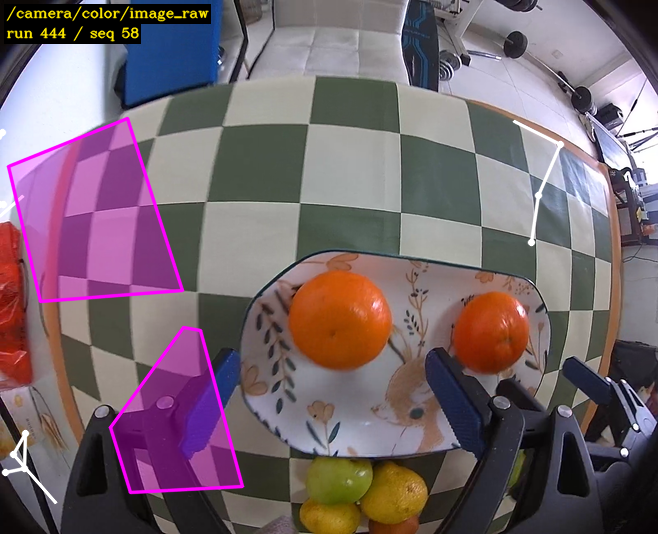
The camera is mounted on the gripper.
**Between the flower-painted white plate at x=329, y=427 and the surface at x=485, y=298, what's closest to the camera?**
The surface at x=485, y=298

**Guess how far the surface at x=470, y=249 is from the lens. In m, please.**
0.193 meters

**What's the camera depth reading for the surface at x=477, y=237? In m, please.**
0.193 meters

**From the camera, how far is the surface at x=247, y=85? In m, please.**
0.182 meters

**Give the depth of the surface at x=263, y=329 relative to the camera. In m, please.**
0.166 meters

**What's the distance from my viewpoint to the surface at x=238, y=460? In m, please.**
0.186 meters

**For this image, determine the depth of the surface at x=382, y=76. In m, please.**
0.487 meters

